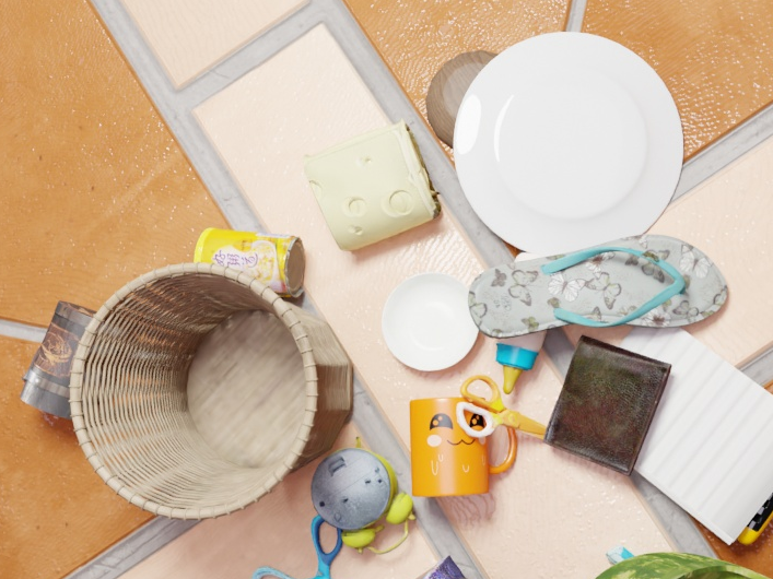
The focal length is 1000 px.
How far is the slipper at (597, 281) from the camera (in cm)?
99.6
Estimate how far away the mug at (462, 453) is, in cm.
101.9
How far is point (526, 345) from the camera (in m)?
1.007
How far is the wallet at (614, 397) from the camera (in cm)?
101.1
